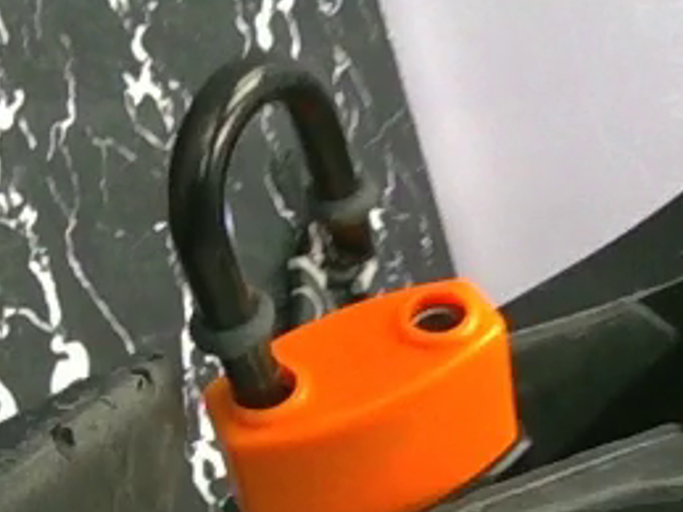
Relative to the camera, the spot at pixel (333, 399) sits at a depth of 157 millimeters.
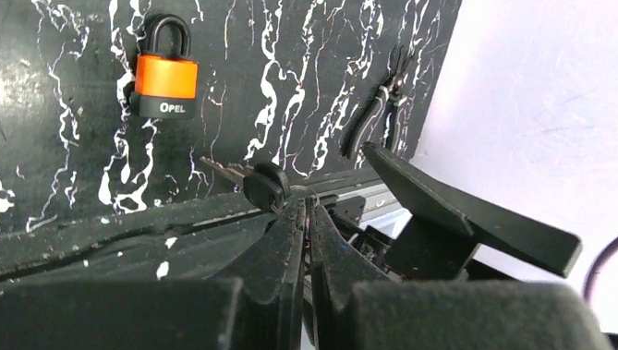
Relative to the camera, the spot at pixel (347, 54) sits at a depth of 450 millimeters.
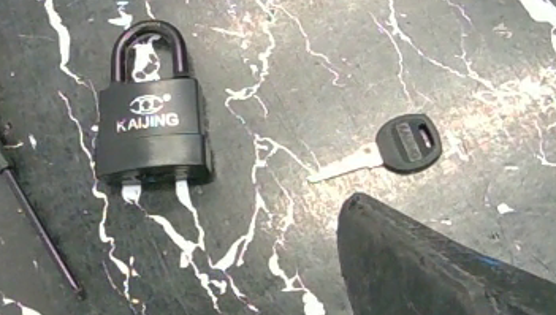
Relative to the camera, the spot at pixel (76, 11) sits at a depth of 380 millimeters.
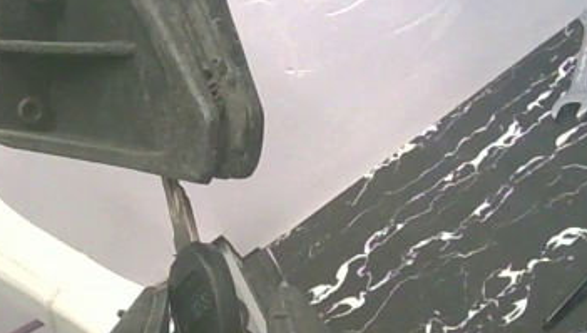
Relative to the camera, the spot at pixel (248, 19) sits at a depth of 751 millimeters.
